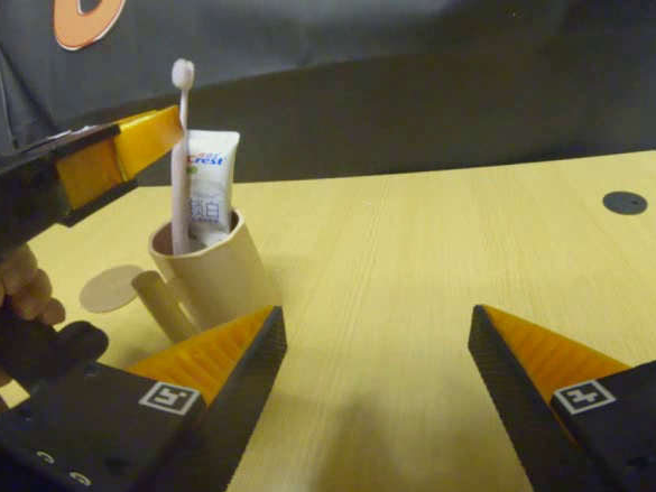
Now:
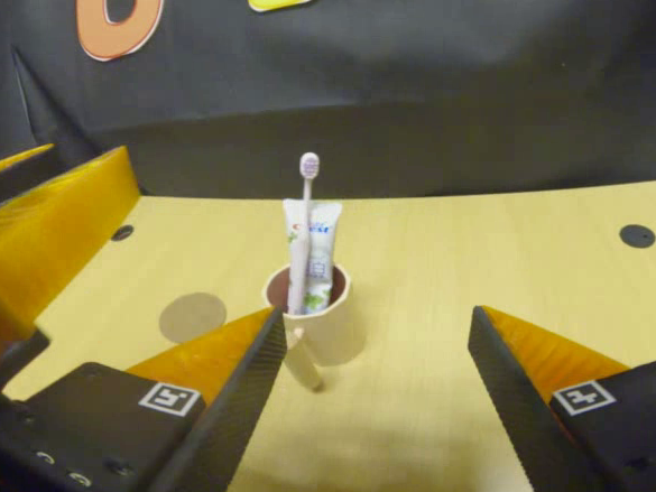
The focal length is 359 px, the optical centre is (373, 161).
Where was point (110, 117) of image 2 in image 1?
[76, 104]
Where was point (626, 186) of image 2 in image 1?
[608, 157]
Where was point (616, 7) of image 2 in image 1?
out of view
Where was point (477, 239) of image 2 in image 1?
[429, 209]
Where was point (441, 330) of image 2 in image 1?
[369, 303]
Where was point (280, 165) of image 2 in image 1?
hidden
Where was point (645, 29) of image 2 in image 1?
out of view
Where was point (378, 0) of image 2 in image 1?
out of view
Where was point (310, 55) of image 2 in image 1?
[253, 25]
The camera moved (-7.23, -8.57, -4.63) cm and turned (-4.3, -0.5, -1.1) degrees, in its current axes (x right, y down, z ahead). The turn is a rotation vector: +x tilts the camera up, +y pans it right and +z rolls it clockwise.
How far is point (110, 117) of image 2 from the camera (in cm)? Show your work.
Match in image 1: (76, 104)
Lens distortion: too large to triangulate
Estimated depth ≈ 60.6 cm
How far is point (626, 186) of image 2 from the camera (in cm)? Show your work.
Match in image 1: (608, 157)
Lens distortion: too large to triangulate
Estimated depth ≈ 51.2 cm
